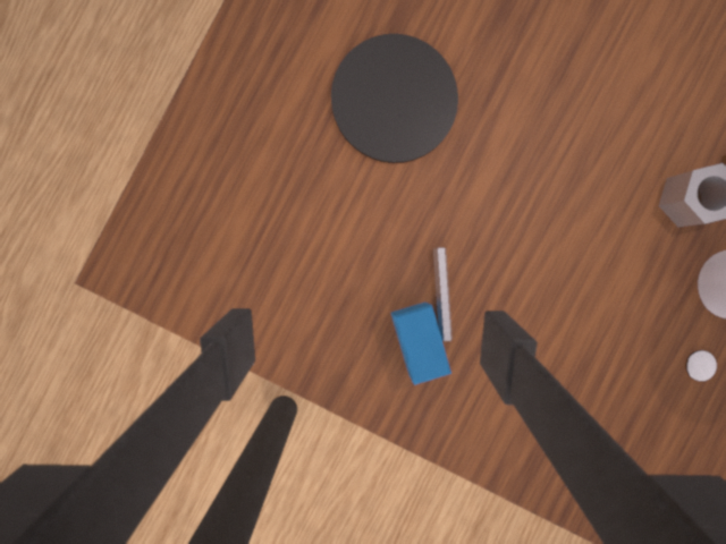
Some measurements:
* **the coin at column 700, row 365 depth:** 26.3 cm
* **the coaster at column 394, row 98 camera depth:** 25.1 cm
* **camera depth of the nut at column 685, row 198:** 24.2 cm
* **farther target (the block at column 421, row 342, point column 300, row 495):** point column 300, row 495
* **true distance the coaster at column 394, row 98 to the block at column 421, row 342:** 17.6 cm
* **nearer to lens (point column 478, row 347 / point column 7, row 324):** point column 478, row 347
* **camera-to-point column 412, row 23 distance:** 25.5 cm
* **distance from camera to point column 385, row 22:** 25.4 cm
